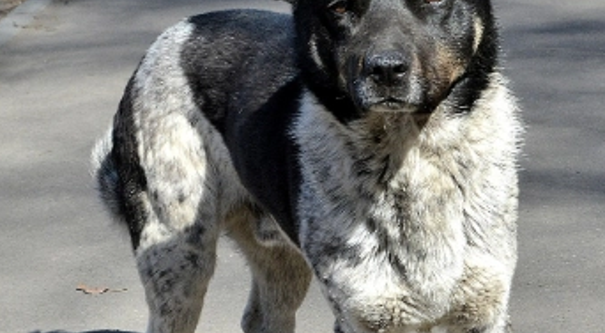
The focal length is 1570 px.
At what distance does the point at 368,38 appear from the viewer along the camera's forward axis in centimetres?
380

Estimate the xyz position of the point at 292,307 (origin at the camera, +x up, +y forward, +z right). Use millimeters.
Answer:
(-458, 5099, -32)

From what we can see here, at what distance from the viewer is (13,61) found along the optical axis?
32.1ft

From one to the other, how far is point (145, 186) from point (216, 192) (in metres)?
0.23

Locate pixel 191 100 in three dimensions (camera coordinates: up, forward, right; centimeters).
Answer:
(20, 488, -34)

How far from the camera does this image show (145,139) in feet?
16.1

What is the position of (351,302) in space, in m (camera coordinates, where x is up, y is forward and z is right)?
(-0.35, 4.04, 0.13)

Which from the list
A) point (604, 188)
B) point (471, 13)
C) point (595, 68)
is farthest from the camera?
point (595, 68)

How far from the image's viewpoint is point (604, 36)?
9.30 m

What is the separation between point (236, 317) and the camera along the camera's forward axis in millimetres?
5950

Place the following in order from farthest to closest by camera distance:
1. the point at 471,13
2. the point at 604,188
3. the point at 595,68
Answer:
the point at 595,68, the point at 604,188, the point at 471,13

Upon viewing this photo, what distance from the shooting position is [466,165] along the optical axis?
406cm

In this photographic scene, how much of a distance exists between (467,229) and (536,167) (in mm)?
3196

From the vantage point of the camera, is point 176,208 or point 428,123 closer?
point 428,123

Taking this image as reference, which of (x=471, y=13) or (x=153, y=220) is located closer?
(x=471, y=13)

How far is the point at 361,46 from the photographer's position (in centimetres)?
379

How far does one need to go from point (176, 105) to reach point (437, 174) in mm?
1131

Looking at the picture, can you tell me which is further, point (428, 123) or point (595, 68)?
point (595, 68)

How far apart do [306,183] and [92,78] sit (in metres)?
5.17

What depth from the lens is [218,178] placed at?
4863 millimetres

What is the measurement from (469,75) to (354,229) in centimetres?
50

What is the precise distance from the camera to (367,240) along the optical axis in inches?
160

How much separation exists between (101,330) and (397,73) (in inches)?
102
